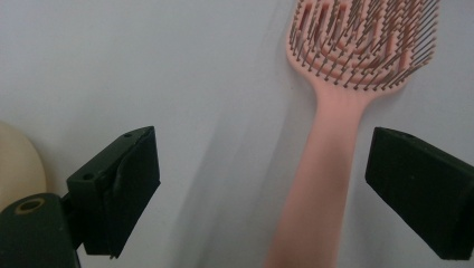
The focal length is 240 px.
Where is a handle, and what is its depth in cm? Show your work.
Pixel: (305, 245)
Opposite edges: (295, 177), (346, 193)
Span in pixels = √((346 - 295)² + (193 - 177)²) = 53 px
True span ≈ 2.3 cm
Distance from the camera = focal length · true span / span in pixels = 240 · 2.3 / 53 = 10.4 cm
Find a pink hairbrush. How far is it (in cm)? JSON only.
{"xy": [359, 41], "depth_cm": 12.8}
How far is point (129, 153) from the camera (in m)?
0.074
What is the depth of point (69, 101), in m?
0.157
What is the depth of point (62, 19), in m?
0.175
